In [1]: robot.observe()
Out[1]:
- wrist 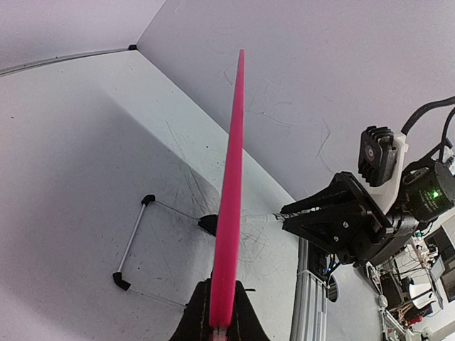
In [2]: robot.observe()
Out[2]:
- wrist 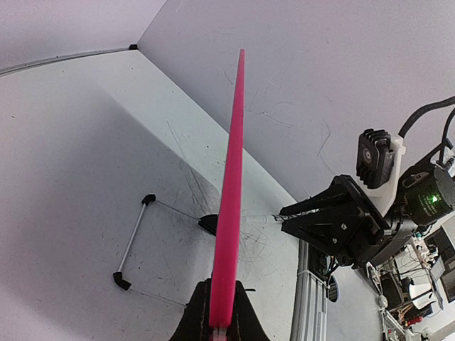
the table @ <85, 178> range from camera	31 cm
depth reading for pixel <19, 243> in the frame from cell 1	20 cm
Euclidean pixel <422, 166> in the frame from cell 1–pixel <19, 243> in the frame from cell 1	46 cm
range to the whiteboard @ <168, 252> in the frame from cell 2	33 cm
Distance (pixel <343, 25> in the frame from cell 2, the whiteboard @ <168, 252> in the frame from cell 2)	65 cm
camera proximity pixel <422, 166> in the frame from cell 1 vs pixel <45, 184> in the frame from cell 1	pixel <422, 166> in the frame from cell 1
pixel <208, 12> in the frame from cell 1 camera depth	59 cm
